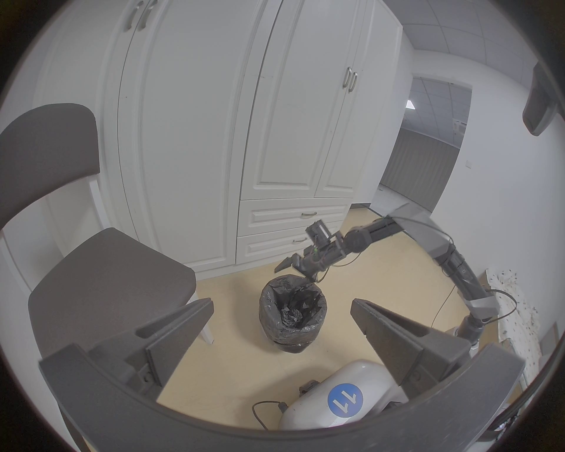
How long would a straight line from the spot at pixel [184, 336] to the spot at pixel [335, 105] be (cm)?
Looks like 79.9 cm.
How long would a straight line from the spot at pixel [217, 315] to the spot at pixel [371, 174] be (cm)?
Looks like 240.1 cm.
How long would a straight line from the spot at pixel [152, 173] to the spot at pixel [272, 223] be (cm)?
Looks like 53.8 cm.
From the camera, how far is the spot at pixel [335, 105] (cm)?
That's 52.9 cm.
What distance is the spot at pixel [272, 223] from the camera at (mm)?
Close to 744 mm.
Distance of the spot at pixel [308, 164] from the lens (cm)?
The camera is 65.0 cm from the spot at pixel [308, 164].
